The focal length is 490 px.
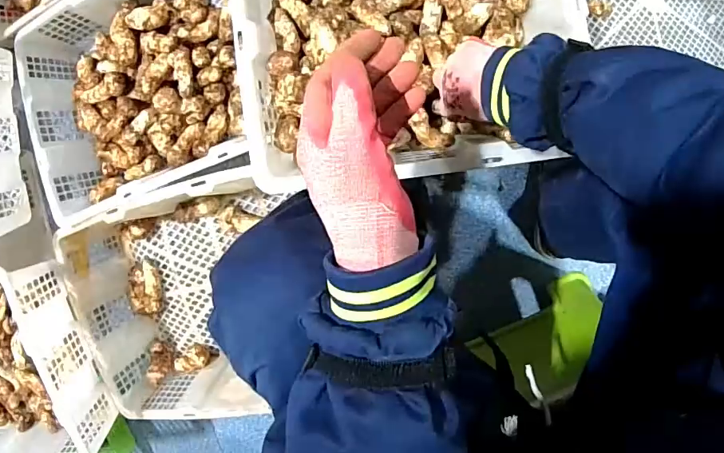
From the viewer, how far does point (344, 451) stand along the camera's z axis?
27.3cm

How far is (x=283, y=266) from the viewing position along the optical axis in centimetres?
34.3

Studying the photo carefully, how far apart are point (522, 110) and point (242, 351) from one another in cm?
28.2

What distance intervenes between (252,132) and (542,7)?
0.342 meters

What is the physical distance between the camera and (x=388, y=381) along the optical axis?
0.941ft

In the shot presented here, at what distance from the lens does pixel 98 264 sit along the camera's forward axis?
2.579 feet

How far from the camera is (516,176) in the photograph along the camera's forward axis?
78.6 cm

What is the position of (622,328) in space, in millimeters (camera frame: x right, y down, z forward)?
(253, 101, 425)

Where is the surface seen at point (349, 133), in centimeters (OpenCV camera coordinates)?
(-0.7, -5.0, 26.4)

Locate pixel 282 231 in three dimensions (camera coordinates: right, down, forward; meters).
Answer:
(-0.058, 0.004, 0.356)

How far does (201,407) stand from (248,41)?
55.5cm

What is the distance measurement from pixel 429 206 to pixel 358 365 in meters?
0.536

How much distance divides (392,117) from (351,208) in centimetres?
9.1

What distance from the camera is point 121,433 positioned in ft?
2.862

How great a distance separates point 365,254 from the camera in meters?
0.275

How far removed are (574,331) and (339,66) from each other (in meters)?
0.561

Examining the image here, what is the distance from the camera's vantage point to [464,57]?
0.447 metres

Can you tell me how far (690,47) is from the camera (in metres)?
0.703
